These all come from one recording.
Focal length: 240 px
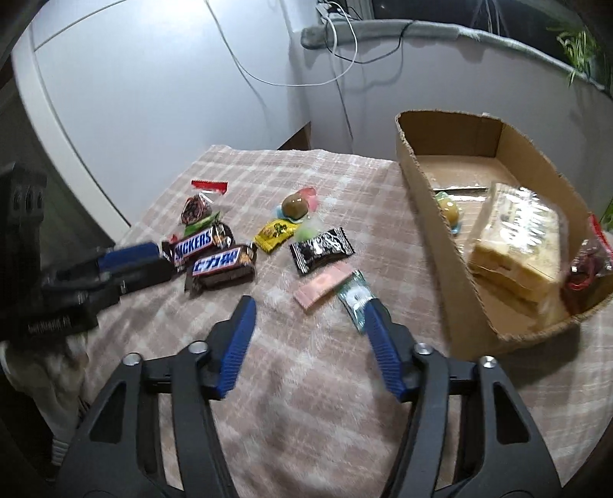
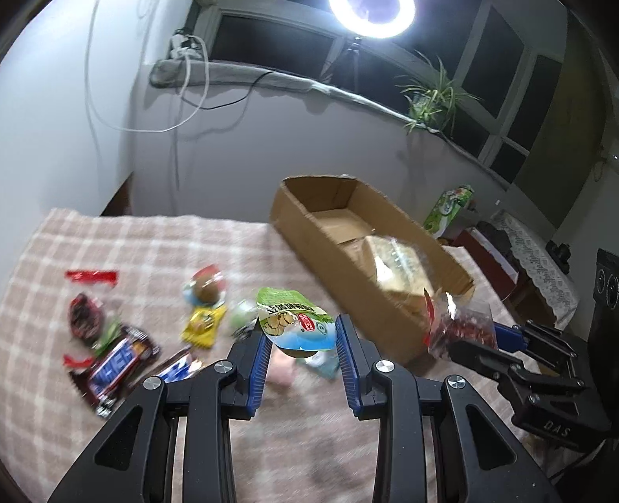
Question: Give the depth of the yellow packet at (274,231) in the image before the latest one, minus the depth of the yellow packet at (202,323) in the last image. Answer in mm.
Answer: 40

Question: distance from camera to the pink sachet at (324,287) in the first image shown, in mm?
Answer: 178

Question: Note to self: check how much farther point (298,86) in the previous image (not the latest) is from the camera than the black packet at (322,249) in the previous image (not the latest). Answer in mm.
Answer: 402

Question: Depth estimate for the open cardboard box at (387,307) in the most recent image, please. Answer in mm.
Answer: 198

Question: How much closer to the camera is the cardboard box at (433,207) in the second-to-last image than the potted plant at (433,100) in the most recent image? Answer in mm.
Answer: 418

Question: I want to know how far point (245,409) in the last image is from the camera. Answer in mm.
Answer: 61

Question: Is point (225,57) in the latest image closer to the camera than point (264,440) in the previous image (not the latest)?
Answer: no

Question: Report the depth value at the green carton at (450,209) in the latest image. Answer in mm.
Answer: 835

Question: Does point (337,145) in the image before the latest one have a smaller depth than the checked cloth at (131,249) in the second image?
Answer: no

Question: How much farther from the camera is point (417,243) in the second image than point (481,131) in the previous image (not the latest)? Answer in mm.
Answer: 116

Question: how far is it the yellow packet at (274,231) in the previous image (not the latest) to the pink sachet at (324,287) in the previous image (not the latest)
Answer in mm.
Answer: 75

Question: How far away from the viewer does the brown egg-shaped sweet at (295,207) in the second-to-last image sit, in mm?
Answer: 232

